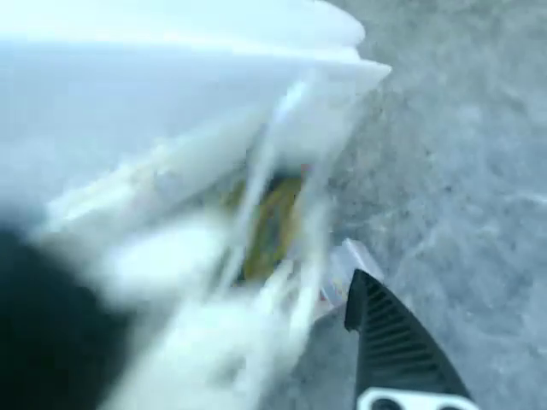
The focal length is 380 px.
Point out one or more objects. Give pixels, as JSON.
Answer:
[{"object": "pouch", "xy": [172, 102]}]

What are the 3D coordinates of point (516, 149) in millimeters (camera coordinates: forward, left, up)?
(121, -73, 17)

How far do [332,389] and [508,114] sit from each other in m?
0.112

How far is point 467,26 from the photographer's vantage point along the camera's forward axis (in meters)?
0.131

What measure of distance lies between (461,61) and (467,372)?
0.102 metres

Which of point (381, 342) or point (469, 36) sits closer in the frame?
point (381, 342)

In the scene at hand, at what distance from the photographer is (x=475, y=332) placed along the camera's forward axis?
121mm

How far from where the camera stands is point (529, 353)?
0.113 m

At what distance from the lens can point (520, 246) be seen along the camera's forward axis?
117mm

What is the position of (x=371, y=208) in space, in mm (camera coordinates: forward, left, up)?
(141, -32, -1)

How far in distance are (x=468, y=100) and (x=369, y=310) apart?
7.9 centimetres

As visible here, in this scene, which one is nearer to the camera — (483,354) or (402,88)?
(483,354)

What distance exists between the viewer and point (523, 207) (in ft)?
0.387

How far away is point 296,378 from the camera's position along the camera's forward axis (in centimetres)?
14.9

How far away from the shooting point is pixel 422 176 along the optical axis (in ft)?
0.438

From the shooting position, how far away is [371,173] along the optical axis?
0.468 ft

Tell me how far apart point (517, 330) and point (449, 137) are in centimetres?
6.4
